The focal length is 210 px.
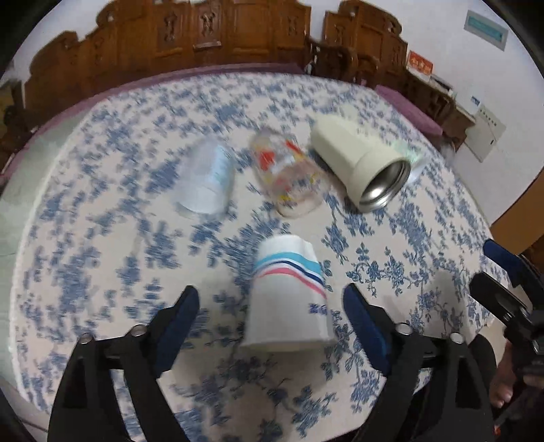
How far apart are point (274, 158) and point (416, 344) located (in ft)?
0.674

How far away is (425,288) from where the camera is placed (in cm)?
21.0

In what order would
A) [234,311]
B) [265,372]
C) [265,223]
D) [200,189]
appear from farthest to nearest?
[265,223] > [200,189] > [234,311] > [265,372]

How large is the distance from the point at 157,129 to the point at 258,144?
23.2 cm

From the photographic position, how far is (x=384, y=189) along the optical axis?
0.857 feet

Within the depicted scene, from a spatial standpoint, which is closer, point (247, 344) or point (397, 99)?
point (247, 344)

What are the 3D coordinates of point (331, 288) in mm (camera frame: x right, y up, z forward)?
(61, -59, 202)

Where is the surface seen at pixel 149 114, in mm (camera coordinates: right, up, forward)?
(-267, 254, 347)

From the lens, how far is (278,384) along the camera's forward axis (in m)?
0.148

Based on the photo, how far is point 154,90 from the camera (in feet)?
1.395

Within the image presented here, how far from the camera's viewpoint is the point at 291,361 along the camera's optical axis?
0.161m

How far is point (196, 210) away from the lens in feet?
0.749

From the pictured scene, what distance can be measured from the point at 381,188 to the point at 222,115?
31.3cm

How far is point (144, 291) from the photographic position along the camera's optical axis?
17.5 cm

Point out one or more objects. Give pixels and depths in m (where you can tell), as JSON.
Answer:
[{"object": "white paper cup", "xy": [287, 295], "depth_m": 0.136}, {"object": "blue-flowered tablecloth", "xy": [101, 238], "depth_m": 0.196}, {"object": "cream steel-lined tumbler", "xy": [360, 163], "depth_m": 0.209}, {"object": "clear plastic cup", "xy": [205, 180]}, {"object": "printed glass", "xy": [289, 177]}]

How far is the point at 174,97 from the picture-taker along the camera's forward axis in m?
0.395

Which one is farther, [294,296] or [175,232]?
[175,232]

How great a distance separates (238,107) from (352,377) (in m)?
0.475
